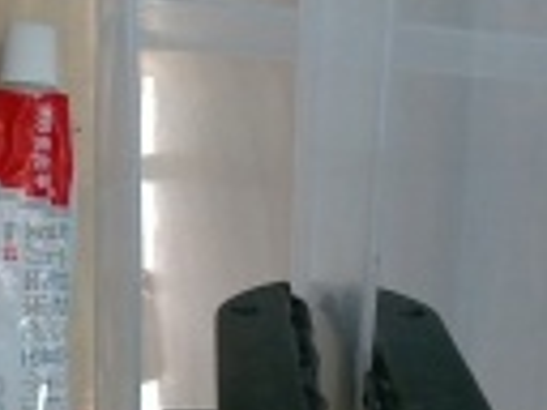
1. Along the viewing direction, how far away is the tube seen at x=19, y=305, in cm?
24.1cm
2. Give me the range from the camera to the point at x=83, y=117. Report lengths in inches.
10.4in
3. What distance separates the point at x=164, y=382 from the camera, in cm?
26.1cm
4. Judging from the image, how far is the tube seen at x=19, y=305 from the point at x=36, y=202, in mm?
27mm
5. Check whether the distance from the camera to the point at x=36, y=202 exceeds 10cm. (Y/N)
Y
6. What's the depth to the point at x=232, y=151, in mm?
265mm
